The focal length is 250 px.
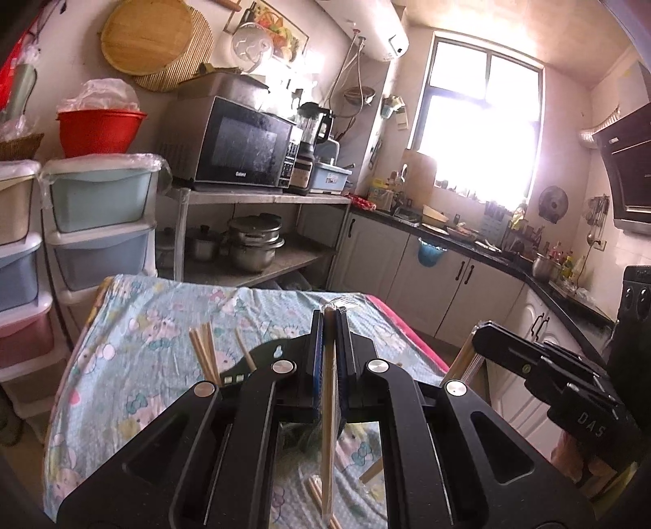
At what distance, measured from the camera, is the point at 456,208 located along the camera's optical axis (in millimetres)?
1780

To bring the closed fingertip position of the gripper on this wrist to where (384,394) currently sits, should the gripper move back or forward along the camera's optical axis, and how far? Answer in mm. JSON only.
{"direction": "back", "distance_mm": 63}

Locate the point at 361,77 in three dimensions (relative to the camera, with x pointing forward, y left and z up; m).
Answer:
(1.574, -0.285, 1.421)

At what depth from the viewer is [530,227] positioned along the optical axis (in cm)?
144.9

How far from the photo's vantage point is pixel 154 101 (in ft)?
2.037

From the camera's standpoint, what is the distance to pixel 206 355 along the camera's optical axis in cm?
21.4

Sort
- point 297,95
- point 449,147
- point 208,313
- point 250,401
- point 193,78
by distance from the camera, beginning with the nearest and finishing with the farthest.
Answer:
1. point 250,401
2. point 208,313
3. point 193,78
4. point 297,95
5. point 449,147

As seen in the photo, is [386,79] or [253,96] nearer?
[253,96]

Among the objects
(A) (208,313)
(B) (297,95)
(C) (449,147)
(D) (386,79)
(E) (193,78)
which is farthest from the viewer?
(C) (449,147)

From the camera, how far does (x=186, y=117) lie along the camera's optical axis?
59.5cm

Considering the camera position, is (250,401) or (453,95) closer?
(250,401)

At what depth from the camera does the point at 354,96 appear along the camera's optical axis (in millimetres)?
1545

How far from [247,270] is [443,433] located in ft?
3.368

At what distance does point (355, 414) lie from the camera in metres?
0.066

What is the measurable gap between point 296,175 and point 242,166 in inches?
13.40

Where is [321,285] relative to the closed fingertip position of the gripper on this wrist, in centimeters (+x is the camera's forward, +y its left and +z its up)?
(160.2, 2.1, -14.8)

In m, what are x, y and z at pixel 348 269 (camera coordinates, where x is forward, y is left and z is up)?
(1.710, -0.159, -0.069)

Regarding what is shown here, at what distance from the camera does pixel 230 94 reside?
58.5cm

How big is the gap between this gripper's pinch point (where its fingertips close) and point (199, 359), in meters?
0.157

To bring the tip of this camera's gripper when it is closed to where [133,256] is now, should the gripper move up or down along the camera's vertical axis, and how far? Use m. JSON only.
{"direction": "up", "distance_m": 0.042}

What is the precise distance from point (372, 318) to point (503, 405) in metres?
0.886

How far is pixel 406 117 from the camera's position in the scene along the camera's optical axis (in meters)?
1.791

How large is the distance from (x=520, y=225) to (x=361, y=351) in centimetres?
205.1

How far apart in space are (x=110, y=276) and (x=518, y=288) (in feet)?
6.232

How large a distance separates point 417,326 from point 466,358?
61.80 inches

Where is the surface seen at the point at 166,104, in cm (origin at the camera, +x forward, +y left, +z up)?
(66.5, 59.2, 57.8)

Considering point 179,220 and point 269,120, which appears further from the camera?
point 269,120
